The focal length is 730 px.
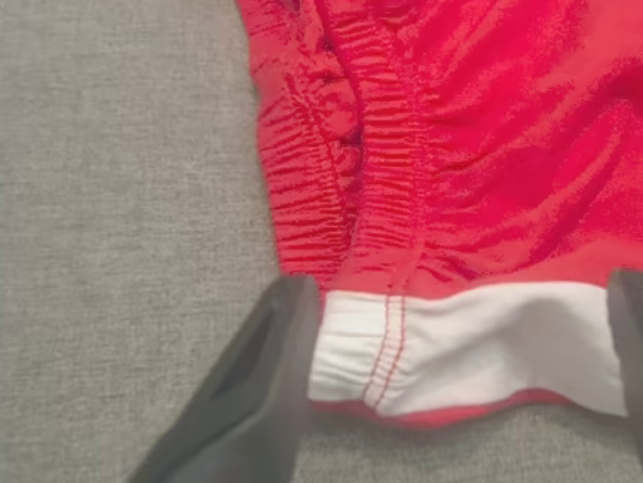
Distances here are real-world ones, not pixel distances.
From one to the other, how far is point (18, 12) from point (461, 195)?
5.80 inches

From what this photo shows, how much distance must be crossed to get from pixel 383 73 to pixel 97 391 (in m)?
0.103

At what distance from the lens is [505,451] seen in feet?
0.522

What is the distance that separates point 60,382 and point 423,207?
0.088 m

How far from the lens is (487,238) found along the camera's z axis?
0.166m

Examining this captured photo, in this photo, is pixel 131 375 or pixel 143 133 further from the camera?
pixel 143 133

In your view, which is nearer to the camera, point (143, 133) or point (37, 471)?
point (37, 471)

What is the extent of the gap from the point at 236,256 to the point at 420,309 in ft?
0.198

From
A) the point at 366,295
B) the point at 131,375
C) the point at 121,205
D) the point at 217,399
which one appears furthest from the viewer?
the point at 121,205

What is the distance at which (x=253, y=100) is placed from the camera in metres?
0.212

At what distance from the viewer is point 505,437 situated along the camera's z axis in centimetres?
16.0

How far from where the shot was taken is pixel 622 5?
0.195m

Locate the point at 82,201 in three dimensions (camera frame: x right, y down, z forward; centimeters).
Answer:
(-5.7, -1.0, 19.5)

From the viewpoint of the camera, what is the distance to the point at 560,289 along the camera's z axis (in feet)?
0.448

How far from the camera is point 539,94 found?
183 mm

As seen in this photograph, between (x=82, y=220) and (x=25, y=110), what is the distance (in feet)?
0.135

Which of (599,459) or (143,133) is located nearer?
(599,459)

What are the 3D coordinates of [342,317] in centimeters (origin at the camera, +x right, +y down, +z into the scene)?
(0.4, 1.5, 14.3)

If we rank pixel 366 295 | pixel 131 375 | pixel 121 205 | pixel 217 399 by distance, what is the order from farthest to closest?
pixel 121 205, pixel 131 375, pixel 366 295, pixel 217 399

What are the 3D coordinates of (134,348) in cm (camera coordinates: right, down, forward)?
(-4.0, 2.4, 17.4)

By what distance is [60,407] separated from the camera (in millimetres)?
168

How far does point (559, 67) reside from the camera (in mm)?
189

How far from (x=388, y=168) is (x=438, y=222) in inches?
0.76
